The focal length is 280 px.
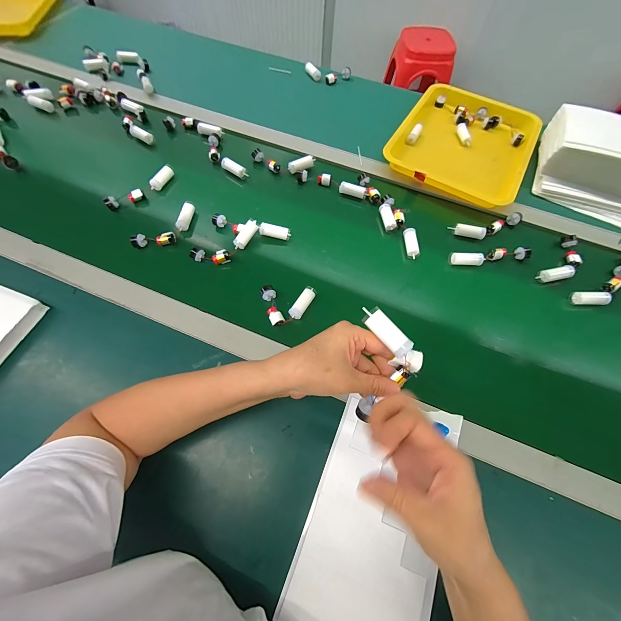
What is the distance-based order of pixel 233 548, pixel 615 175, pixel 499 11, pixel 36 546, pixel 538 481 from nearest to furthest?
1. pixel 36 546
2. pixel 233 548
3. pixel 538 481
4. pixel 615 175
5. pixel 499 11

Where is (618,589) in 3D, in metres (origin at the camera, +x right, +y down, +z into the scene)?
(0.332, 0.301, 0.303)

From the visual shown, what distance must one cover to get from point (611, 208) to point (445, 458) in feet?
2.13

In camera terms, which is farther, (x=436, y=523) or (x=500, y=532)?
(x=500, y=532)

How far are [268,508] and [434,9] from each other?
2459 mm

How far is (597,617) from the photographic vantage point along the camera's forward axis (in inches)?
11.52

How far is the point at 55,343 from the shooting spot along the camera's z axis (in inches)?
15.89

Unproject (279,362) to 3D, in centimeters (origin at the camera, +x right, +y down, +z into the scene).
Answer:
(-2.9, 4.8, 26.0)

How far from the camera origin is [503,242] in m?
0.52

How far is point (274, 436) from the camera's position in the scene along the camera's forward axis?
1.191 feet

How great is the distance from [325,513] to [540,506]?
257mm

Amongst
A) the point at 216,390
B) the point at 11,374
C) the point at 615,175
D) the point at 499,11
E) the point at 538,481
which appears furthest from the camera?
the point at 499,11

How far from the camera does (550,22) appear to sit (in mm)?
1490

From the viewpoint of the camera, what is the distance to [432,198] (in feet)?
1.94

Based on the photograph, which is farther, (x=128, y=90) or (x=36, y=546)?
(x=128, y=90)

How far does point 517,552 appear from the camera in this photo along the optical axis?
0.32 m

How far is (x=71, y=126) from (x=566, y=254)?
1.10m

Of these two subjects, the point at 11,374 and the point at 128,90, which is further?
the point at 128,90

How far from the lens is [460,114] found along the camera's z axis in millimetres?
634

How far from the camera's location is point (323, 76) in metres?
0.71

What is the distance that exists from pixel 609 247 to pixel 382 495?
63.2cm

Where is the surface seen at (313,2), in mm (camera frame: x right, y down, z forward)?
(19, -1856, 1693)

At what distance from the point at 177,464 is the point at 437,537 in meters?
0.29
